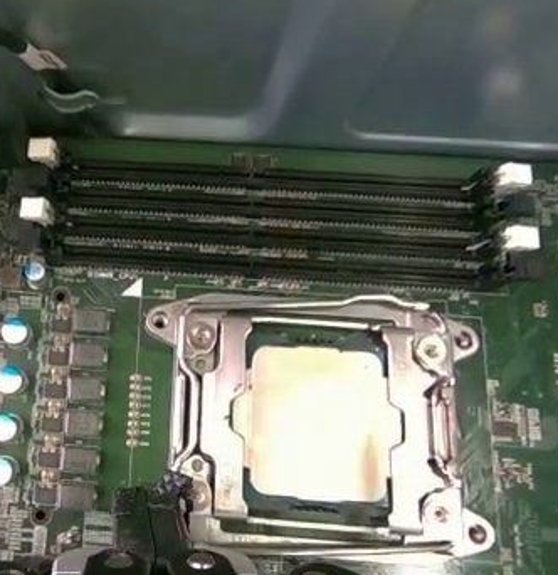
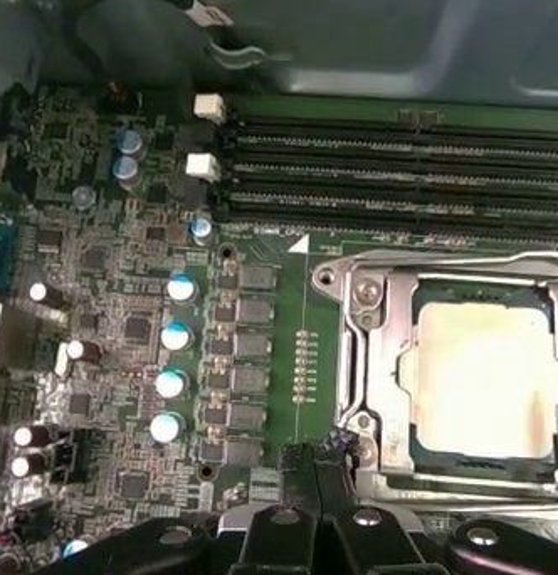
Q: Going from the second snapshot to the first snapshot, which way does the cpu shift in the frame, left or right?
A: left
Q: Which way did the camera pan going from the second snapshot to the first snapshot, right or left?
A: right
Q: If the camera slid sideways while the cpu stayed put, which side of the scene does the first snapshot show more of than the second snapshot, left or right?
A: right
